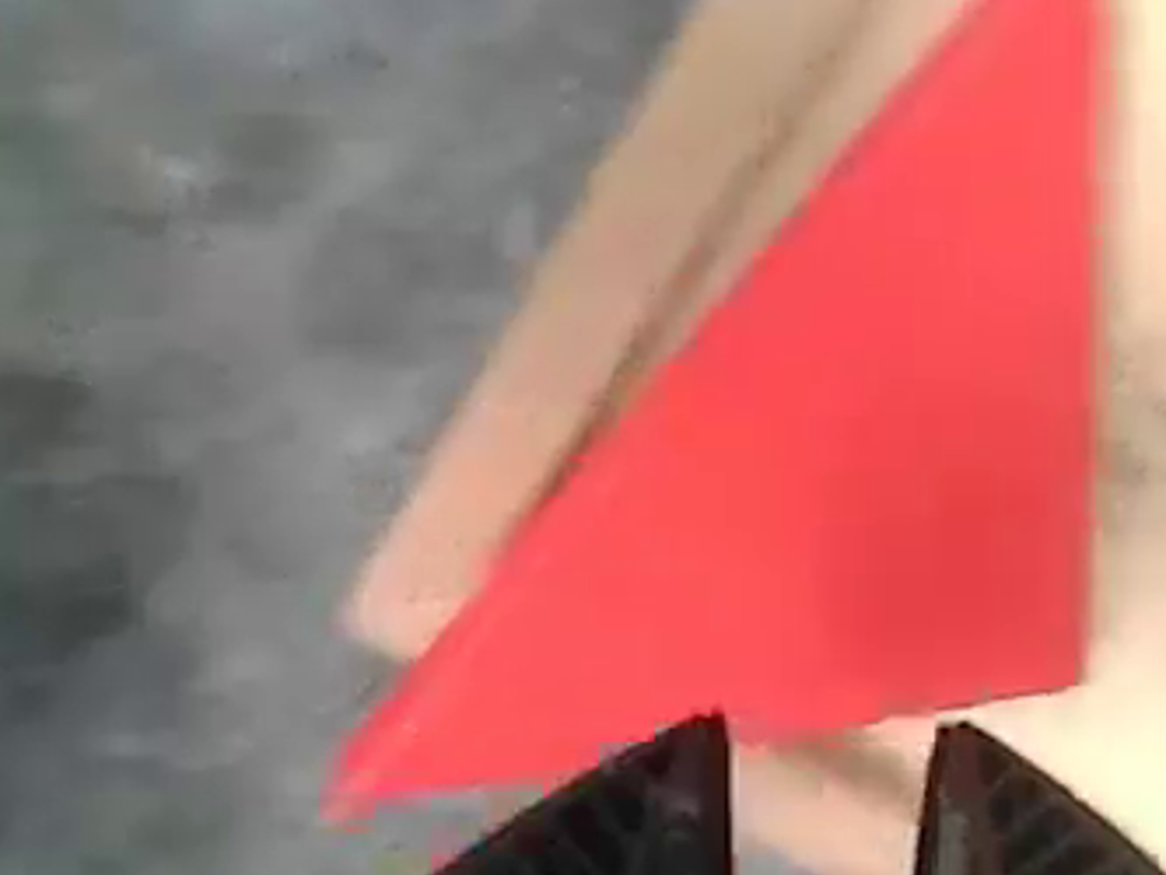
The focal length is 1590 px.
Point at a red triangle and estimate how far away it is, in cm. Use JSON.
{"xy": [828, 533], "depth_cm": 15.3}
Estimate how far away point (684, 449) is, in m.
0.149
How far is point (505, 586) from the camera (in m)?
0.155
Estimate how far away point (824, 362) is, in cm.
14.5
